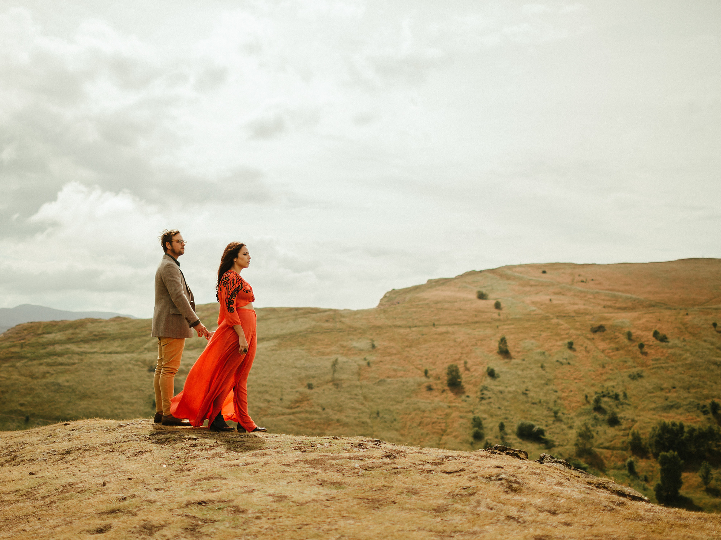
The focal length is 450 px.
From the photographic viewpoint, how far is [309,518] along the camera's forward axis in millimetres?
3894

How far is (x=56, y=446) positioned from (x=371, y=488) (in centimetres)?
589

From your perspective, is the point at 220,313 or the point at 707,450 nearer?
the point at 220,313

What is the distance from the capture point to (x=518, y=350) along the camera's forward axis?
176 ft

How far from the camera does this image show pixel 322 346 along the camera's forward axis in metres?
58.0

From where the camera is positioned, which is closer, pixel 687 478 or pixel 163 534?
pixel 163 534

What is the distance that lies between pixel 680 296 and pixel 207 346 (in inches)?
3015

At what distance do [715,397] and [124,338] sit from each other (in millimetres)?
68923

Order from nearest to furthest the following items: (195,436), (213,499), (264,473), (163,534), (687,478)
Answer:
(163,534)
(213,499)
(264,473)
(195,436)
(687,478)

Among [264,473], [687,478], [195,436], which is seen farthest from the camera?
[687,478]

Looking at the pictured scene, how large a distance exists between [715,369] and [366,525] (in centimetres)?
5776

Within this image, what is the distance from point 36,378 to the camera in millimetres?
48987

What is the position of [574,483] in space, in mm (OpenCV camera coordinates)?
(2487, 2489, 5282)

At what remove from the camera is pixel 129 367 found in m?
52.3

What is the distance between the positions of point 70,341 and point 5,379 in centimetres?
1146

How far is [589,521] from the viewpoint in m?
3.83

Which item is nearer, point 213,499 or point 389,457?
point 213,499

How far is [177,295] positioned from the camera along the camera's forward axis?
7.55m

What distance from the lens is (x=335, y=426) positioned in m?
43.9

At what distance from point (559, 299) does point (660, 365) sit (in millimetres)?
19884

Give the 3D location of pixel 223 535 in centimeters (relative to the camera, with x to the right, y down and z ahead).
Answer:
(-110, 214, 359)

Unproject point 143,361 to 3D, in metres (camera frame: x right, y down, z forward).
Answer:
(-26.30, 11.15, 53.96)

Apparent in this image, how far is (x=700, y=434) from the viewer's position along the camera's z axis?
3802 centimetres
